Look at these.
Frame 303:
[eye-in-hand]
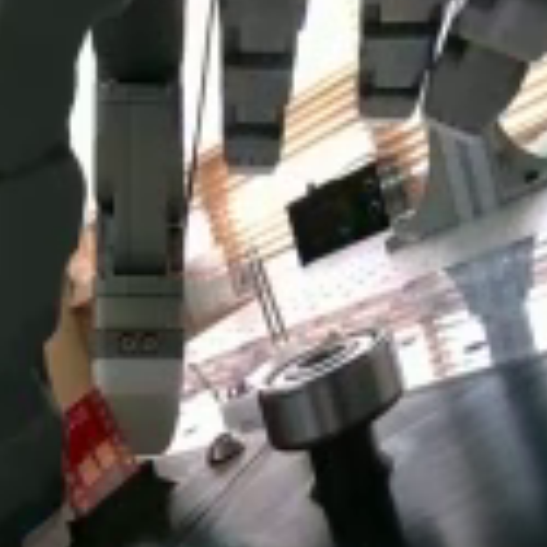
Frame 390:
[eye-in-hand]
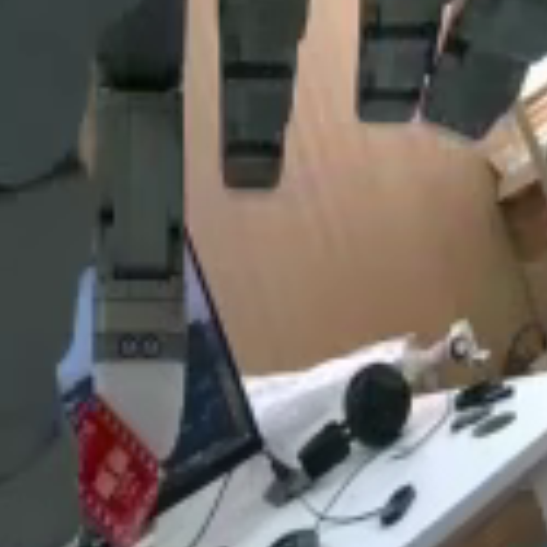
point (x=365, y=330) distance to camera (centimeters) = 293
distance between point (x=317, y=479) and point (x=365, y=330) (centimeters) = 197
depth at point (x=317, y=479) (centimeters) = 99
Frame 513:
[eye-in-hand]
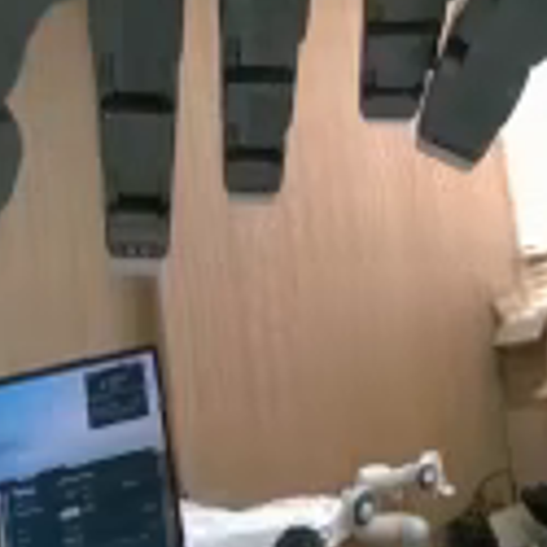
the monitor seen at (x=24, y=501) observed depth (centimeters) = 99
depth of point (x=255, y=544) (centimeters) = 118
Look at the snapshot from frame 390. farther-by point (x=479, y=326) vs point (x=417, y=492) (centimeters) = 251
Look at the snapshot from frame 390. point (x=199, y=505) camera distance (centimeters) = 112
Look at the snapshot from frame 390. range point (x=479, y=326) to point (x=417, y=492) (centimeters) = 267
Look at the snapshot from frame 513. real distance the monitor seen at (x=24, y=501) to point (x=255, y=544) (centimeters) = 45
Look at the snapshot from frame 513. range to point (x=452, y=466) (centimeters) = 329
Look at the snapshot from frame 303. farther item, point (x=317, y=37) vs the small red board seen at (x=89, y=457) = point (x=317, y=37)
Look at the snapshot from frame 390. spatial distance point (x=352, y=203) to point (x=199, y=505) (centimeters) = 210
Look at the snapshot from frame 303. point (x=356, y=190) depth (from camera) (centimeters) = 255
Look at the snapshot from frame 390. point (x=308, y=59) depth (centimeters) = 316
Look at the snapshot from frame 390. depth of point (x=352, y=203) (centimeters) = 306
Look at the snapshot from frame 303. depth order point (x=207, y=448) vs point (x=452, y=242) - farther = point (x=452, y=242)
